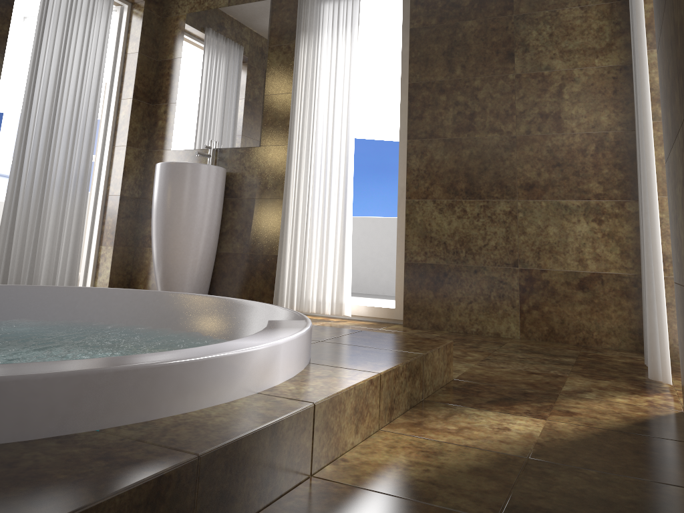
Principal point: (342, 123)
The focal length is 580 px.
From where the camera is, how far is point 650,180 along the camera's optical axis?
2.07 meters

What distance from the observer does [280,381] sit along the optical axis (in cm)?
122

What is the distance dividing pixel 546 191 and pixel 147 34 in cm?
310

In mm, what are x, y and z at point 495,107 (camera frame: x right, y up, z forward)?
(875, 90, 3282)

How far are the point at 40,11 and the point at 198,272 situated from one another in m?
1.88

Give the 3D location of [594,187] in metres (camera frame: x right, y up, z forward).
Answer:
(1.30, -0.33, 2.98)

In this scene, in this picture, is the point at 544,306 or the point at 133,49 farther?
the point at 133,49

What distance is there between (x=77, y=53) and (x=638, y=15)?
329 cm

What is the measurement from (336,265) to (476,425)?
2.08m

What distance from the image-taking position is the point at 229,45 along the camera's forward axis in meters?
4.22

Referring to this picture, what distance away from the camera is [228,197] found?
12.9ft

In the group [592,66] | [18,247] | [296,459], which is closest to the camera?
[296,459]

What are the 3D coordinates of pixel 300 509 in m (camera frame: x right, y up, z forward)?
(-0.07, -0.61, 0.92)

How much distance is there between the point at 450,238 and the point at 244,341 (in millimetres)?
2188

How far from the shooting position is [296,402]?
108cm

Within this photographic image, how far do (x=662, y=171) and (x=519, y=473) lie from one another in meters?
1.99

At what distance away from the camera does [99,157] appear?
421 cm

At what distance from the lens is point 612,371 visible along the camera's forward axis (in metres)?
2.21

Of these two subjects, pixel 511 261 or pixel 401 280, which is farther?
pixel 401 280

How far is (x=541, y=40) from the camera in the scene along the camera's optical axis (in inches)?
128

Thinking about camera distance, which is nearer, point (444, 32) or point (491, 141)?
point (491, 141)

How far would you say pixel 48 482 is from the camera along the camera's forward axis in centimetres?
67

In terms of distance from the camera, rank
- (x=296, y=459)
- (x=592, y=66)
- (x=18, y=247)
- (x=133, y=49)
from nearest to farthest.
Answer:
(x=296, y=459)
(x=592, y=66)
(x=18, y=247)
(x=133, y=49)
